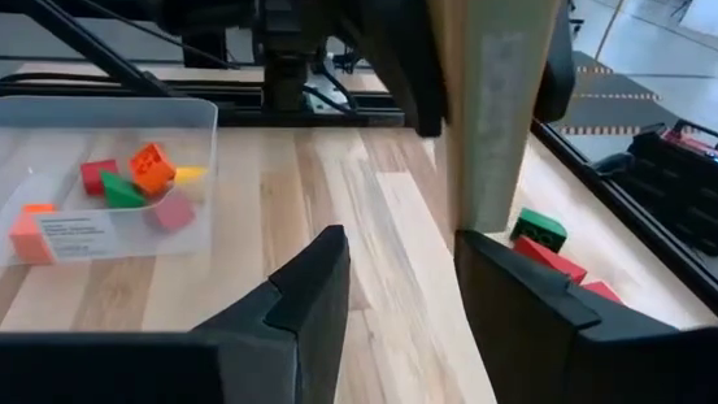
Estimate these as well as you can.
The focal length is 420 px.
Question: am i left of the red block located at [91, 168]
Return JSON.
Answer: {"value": false}

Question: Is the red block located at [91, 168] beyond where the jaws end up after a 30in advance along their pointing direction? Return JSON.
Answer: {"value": false}

